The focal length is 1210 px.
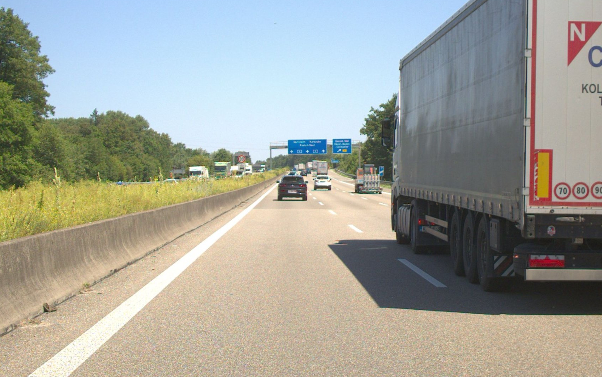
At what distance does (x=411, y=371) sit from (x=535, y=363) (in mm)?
1219

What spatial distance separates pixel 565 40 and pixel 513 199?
280 cm

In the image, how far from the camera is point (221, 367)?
10.2 meters

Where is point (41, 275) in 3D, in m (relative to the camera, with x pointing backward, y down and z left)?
(-13.99, 1.00, 3.00)

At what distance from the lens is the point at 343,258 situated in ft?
80.3

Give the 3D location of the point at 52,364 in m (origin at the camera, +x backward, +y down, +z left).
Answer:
(-10.34, 1.49, 2.12)

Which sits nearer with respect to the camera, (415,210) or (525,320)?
(525,320)

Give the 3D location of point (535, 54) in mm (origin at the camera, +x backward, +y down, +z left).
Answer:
(-13385, -1467, -2585)

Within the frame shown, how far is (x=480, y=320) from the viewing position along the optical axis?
13.8 m

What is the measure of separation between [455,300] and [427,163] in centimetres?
773

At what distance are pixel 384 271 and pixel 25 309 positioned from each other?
9.49 m

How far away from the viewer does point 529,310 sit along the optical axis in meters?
14.9

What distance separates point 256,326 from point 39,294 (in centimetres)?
251

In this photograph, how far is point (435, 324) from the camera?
43.9ft

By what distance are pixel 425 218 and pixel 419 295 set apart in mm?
7698

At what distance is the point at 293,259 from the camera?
942 inches

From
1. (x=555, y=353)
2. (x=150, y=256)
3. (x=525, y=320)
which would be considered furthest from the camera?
(x=150, y=256)

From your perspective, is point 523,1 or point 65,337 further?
point 523,1

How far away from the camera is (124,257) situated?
20169mm

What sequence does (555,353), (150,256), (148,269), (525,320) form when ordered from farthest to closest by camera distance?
(150,256) → (148,269) → (525,320) → (555,353)

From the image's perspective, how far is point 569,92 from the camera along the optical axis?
12064 millimetres

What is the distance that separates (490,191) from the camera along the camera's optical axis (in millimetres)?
16109

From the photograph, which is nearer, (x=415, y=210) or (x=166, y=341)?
(x=166, y=341)
